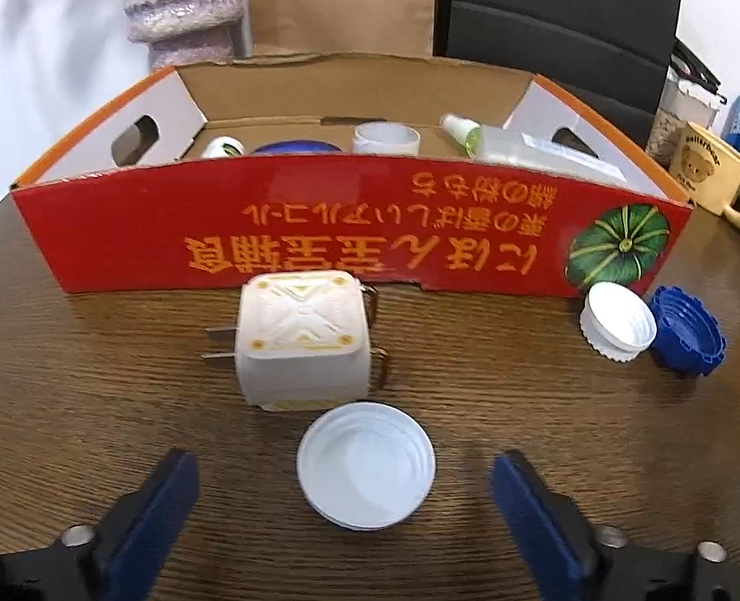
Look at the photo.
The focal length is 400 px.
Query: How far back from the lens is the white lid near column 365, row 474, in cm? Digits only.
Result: 10.8
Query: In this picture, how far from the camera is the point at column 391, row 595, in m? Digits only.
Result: 0.095
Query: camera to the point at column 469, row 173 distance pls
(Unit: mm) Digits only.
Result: 138
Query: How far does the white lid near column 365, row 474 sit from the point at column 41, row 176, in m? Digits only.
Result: 0.196
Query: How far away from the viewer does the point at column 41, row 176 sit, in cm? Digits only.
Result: 14.1
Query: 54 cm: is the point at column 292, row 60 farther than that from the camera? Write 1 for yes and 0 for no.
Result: 0
